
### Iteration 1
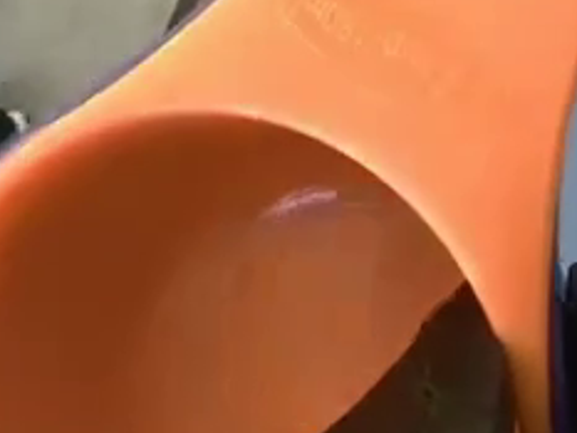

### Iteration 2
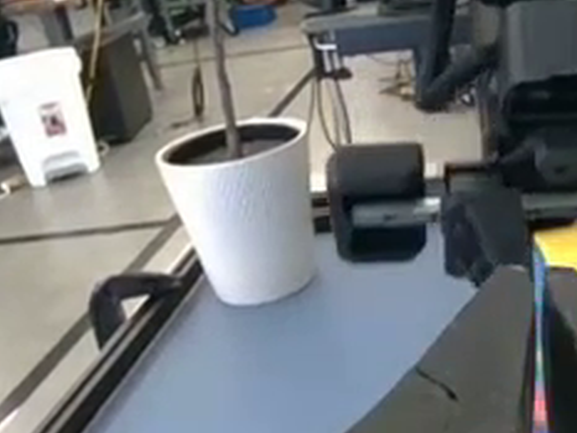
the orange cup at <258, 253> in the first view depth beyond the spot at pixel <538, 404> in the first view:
49 mm.
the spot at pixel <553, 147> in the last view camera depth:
321 mm.
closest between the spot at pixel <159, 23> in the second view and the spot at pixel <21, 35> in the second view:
The spot at pixel <21, 35> in the second view.
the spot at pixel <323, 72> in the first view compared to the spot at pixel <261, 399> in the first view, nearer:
The spot at pixel <323, 72> in the first view.
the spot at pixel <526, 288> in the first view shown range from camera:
79 mm.
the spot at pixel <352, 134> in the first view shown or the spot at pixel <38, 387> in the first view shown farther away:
The spot at pixel <38, 387> in the first view shown.
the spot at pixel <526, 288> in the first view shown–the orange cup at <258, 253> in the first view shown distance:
54 mm.
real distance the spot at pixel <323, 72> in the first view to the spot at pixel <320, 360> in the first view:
53 mm.
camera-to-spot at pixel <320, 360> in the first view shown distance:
125 mm.
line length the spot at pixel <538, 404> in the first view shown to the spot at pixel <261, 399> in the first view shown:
58 mm.
